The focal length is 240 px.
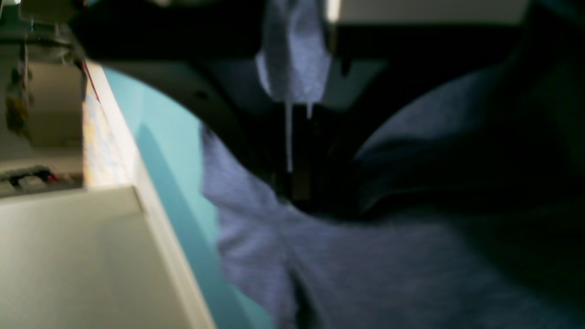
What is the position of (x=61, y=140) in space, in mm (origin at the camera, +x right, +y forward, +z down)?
(-3164, 3352, -329)

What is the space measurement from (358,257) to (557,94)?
0.146 meters

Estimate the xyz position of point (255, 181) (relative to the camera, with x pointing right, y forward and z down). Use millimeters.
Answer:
(-42, 263, 18)

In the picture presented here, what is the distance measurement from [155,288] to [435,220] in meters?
0.516

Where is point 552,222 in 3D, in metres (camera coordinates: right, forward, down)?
(0.118, 0.111, 0.027)

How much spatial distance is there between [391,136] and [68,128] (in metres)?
4.494

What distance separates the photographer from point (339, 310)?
203 mm

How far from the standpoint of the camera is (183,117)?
374 mm

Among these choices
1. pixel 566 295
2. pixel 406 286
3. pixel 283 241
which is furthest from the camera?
pixel 283 241

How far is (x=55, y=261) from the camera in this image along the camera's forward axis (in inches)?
16.69

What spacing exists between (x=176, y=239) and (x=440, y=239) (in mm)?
437

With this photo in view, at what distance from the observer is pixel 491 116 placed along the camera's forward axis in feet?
0.397

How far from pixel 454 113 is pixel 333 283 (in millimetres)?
155

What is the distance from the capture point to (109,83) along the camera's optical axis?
0.650 m

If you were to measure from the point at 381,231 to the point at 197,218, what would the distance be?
0.993 feet

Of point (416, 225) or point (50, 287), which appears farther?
point (50, 287)

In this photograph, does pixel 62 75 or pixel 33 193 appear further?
pixel 62 75

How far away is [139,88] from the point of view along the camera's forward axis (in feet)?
1.636

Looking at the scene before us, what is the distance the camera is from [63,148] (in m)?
3.408

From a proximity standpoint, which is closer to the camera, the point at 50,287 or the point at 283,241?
the point at 283,241

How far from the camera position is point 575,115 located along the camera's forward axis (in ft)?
0.319

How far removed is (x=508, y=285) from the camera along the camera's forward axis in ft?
0.417

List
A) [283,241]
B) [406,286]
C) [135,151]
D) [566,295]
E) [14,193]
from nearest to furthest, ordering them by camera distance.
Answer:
1. [566,295]
2. [406,286]
3. [283,241]
4. [135,151]
5. [14,193]
